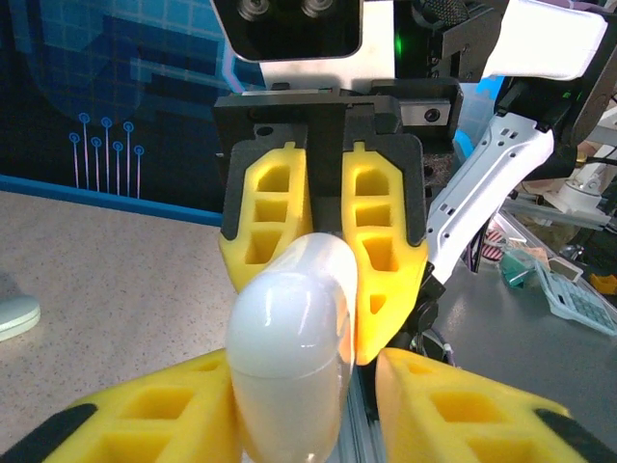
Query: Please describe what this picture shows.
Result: Two robotic grippers with yellow fingers meet at a glossy white rounded object above a speckled surface, with a dark blue patterned backdrop and a cluttered grey table behind them.
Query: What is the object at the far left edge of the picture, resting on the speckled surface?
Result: A pale, rounded, flat object, only partly in view.
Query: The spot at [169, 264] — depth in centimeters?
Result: It's 55.2 centimeters away.
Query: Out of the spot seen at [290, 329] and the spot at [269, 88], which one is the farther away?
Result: Looks like the spot at [269, 88].
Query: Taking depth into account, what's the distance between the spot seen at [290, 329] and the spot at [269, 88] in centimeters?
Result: Approximately 11.7 centimeters.
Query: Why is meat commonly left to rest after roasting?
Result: Resting allows the juices to redistribute, so that less liquid is lost when the meat is carved.
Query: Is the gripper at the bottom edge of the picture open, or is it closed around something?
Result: It is closed around a glossy white object with a rounded end.
